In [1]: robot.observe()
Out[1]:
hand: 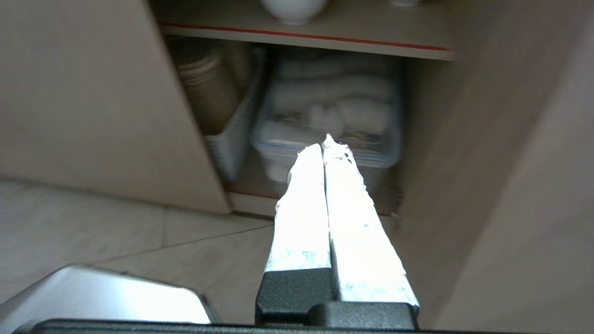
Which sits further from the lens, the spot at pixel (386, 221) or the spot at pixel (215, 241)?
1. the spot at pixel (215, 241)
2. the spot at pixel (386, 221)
1
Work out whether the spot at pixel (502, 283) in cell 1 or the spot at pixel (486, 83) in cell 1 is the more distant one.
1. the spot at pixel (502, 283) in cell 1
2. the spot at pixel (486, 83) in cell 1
2
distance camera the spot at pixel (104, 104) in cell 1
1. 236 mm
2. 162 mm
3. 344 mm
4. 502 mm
4
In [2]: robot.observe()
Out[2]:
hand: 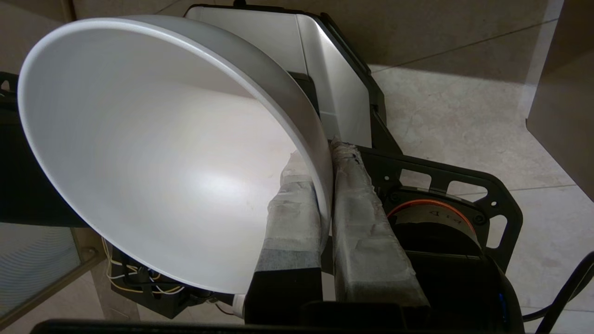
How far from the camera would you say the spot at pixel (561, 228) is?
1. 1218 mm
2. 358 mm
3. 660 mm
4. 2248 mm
3
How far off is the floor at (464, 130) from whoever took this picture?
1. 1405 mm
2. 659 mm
2
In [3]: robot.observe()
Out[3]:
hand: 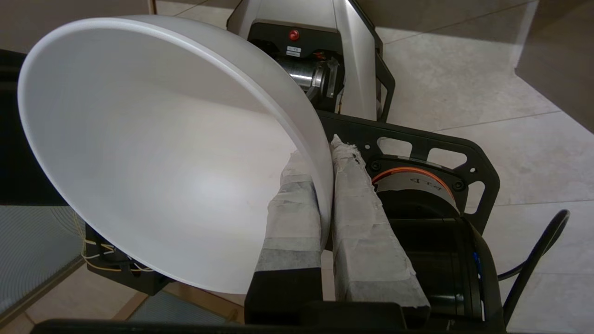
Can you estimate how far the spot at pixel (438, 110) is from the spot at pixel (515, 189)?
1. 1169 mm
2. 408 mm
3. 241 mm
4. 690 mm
2
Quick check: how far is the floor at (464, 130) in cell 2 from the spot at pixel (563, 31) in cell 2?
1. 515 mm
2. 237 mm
2
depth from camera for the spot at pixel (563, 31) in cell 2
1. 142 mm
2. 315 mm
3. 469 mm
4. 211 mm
3
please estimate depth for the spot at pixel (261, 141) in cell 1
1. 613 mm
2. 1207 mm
1
